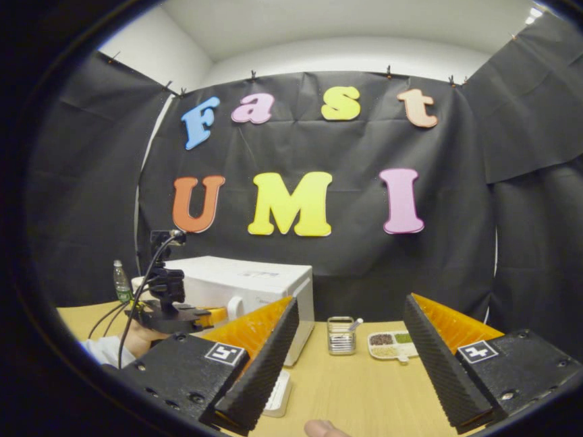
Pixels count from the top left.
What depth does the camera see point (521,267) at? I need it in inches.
About 16.5 inches.

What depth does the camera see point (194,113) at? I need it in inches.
About 41.6 inches.

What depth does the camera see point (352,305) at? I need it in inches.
About 29.8 inches.

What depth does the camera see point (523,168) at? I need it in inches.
About 16.3 inches.

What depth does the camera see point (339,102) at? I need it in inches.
About 35.3 inches.

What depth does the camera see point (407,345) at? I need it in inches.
About 16.6 inches.

